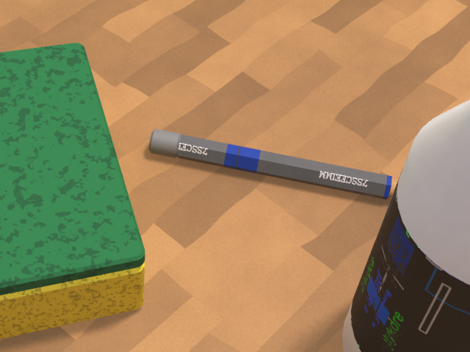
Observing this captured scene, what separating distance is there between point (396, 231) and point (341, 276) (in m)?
0.079

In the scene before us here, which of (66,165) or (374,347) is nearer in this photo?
(374,347)

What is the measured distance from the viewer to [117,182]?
0.279 m

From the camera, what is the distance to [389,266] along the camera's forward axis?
23.5 cm

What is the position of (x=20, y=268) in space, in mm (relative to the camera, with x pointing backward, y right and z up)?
(-254, -65, -28)

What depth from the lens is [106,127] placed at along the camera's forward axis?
0.968 ft

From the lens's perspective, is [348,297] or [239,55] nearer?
[348,297]

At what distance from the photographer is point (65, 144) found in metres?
0.288

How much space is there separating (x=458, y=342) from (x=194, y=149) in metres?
0.134

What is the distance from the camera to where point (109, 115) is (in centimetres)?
34.3

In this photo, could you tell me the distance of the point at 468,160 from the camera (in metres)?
0.202

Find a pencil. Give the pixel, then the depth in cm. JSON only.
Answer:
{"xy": [272, 164], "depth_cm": 32.3}

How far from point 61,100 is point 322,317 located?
0.393ft

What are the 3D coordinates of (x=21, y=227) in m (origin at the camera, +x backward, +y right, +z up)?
(-0.264, -0.067, -0.016)

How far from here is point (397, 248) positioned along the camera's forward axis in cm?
22.8

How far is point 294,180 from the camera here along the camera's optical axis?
12.91 inches

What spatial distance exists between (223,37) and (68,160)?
124 mm

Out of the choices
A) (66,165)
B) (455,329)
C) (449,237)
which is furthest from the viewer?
(66,165)
